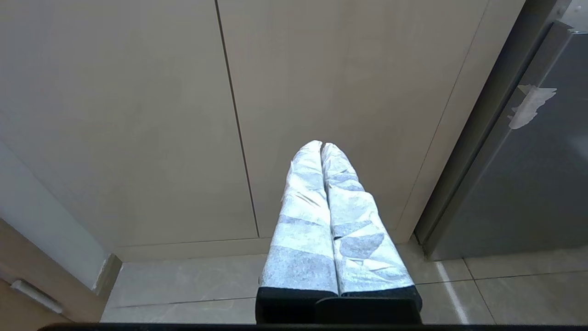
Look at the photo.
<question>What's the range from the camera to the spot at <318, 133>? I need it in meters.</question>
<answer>around 0.692 m</answer>
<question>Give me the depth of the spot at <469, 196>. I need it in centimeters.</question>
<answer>around 76.2 cm</answer>
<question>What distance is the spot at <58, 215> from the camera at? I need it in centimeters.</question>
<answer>around 82.1 cm</answer>
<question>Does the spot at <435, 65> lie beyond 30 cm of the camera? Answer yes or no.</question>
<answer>yes</answer>
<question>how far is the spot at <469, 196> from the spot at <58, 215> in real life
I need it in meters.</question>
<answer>around 1.109 m</answer>
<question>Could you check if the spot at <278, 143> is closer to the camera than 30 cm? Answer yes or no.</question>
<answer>no</answer>
